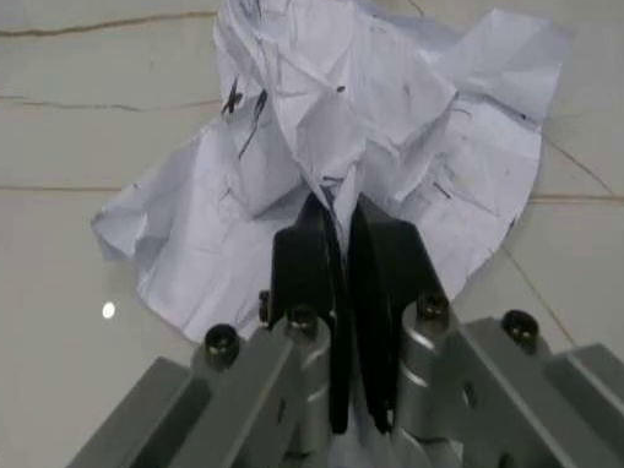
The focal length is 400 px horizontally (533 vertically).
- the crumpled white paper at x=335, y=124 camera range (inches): 5.3
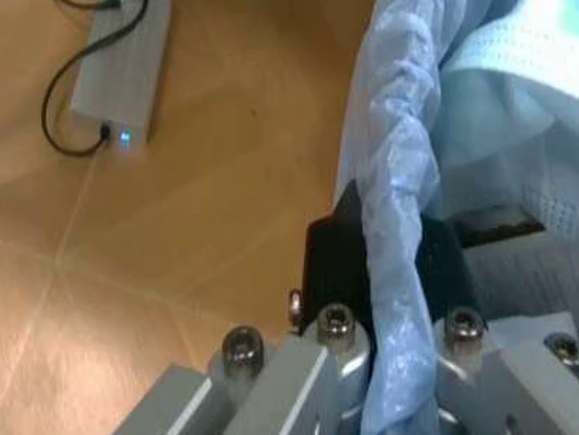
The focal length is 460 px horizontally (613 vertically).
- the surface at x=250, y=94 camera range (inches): 41.0
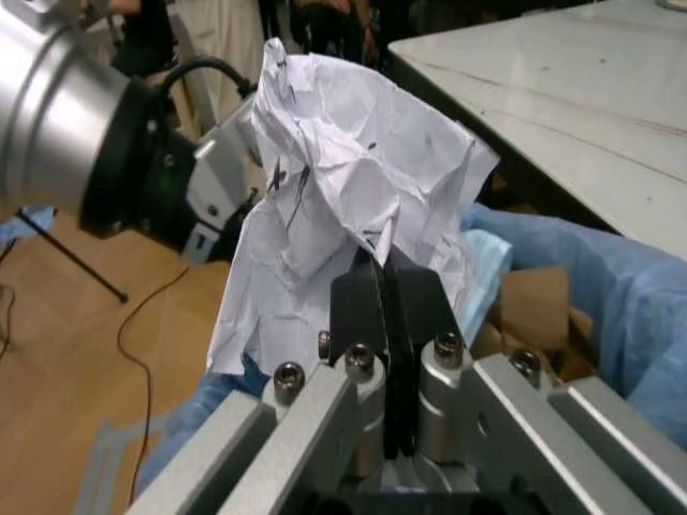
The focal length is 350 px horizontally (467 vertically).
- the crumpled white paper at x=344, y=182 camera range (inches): 5.1
